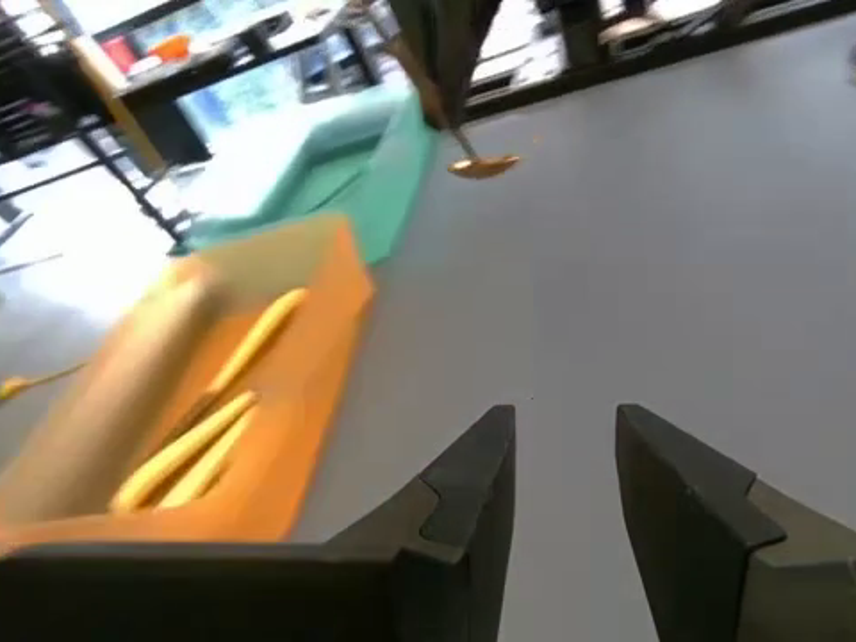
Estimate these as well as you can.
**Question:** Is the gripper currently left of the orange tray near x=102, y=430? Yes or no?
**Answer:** No

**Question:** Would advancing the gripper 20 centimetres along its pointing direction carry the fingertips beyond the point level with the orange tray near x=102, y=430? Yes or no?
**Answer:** No

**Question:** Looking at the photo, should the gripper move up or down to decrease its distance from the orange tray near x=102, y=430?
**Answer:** down

